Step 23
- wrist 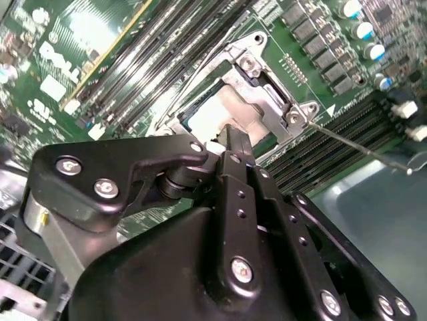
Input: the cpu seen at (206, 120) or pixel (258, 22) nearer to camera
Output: pixel (258, 22)
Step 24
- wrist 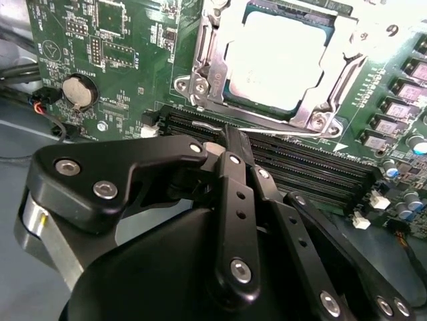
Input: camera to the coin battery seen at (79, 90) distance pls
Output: 6.6 inches
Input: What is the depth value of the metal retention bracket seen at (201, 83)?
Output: 5.9 inches
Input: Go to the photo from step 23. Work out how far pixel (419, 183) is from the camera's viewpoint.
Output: 6.3 inches
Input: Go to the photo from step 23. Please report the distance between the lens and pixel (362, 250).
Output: 6.1 inches
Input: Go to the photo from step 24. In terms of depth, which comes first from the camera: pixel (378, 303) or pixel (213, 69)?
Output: pixel (378, 303)
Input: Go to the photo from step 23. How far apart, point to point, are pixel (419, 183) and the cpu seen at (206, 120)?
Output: 5.3 inches
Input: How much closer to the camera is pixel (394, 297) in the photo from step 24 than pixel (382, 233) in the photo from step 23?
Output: 2.8 inches
